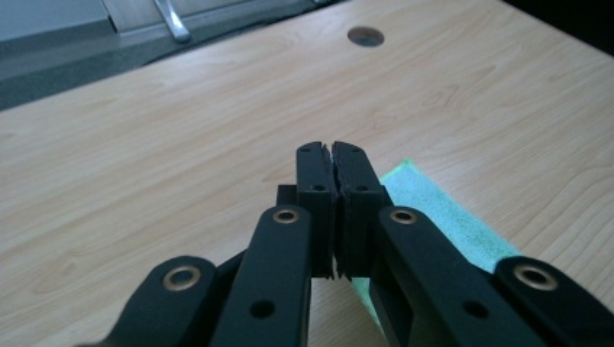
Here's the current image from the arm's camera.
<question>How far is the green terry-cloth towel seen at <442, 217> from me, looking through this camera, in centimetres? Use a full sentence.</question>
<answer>Seen from the camera, the green terry-cloth towel seen at <442, 217> lies at a depth of 25.6 centimetres.</answer>
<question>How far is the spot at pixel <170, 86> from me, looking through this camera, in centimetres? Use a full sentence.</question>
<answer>Seen from the camera, the spot at pixel <170, 86> lies at a depth of 33.9 centimetres.</answer>
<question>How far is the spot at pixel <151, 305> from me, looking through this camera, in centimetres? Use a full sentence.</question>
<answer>Seen from the camera, the spot at pixel <151, 305> lies at a depth of 5.4 centimetres.</answer>
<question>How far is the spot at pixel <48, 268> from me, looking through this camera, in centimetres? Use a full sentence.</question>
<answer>Seen from the camera, the spot at pixel <48, 268> lies at a depth of 22.3 centimetres.</answer>
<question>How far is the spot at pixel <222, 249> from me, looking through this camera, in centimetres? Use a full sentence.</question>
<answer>Seen from the camera, the spot at pixel <222, 249> lies at a depth of 23.7 centimetres.</answer>
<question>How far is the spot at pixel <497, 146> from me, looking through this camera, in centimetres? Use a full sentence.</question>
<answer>Seen from the camera, the spot at pixel <497, 146> lies at a depth of 30.7 centimetres.</answer>
